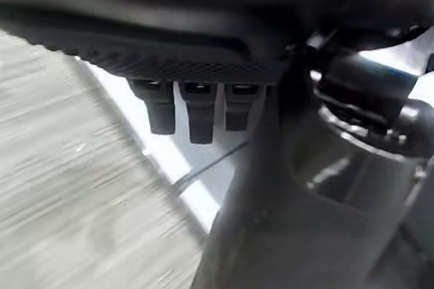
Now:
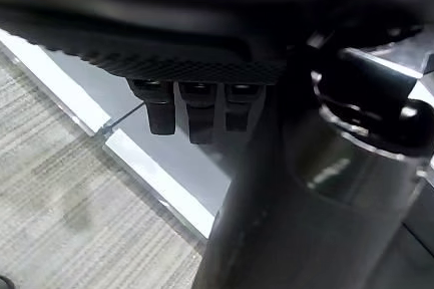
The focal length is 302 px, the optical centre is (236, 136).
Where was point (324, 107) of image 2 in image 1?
on the gripper
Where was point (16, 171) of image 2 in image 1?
[91, 212]
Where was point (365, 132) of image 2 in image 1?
on the gripper
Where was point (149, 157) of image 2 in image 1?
hidden
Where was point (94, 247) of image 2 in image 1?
out of view
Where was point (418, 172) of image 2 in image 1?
on the gripper
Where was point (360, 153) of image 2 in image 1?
on the gripper
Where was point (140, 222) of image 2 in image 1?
hidden
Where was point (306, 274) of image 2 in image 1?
on the gripper
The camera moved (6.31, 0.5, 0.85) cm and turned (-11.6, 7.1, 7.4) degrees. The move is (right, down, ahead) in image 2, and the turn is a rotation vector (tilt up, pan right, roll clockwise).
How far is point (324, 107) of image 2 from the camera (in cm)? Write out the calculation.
Match in image 1: it moves with the camera, so can't triangulate
Depth ~ 6.6 cm
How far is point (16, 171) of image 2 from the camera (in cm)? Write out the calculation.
Match in image 1: (91, 212)
Lens distortion: small
Corrected for the turn = (91, 212) rotated by (11.6, -7.1, -7.4) degrees = (56, 173)
Disparity in x = 56 - 16 = 40 px
Pixels from centre = 56 - 236 = -180 px
Depth = (focal length * move right - pixels from centre * move ahead) / disparity = (302 * 6.31 - (-180) * 0.85) / 40 = (1905.62 - (-153)) / 40 = 2058.62 / 40 = 51.5 cm
